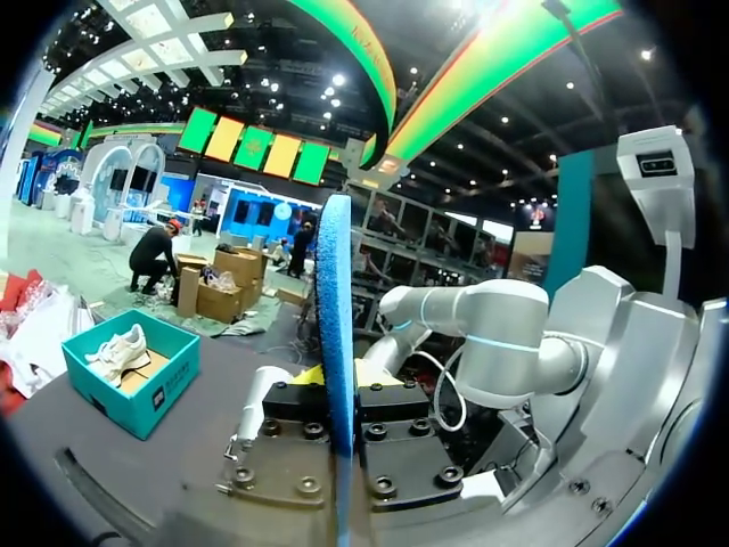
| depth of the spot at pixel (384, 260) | 7.6 feet |
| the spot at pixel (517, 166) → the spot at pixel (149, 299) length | 26.9 feet |
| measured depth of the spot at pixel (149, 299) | 7.2 feet |
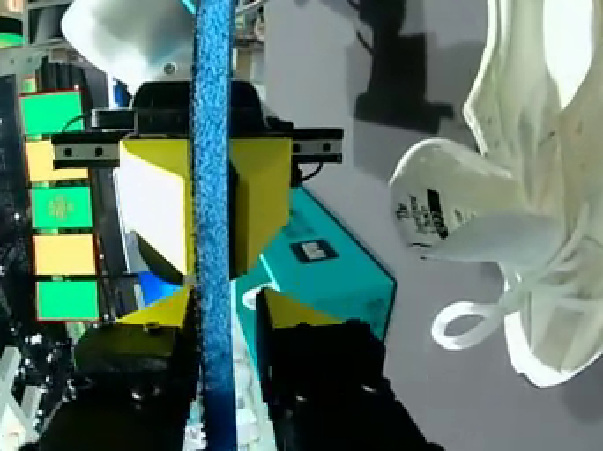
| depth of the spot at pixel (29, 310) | 18.8 feet |
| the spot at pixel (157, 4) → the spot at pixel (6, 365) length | 21.9 feet |
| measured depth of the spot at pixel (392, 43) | 1.2 feet |
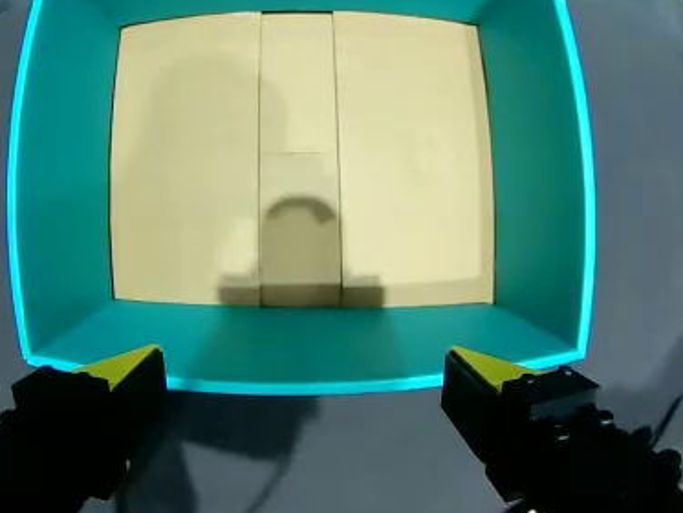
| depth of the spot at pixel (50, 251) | 0.7 feet |
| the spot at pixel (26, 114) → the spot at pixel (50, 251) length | 0.3 feet |
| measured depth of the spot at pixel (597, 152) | 1.1 feet |
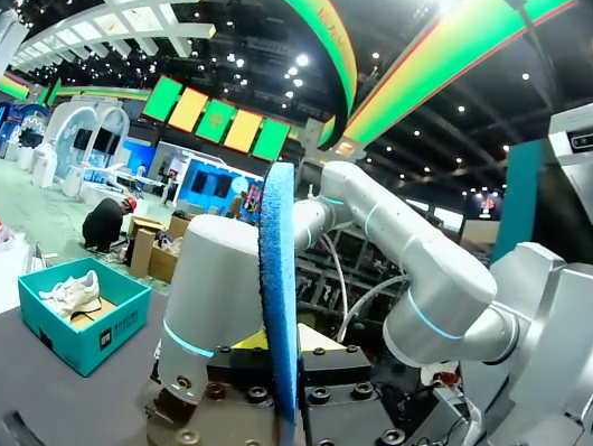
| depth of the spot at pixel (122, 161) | 15.8 feet |
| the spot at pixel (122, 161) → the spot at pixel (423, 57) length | 22.9 feet |
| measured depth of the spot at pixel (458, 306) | 0.8 feet |
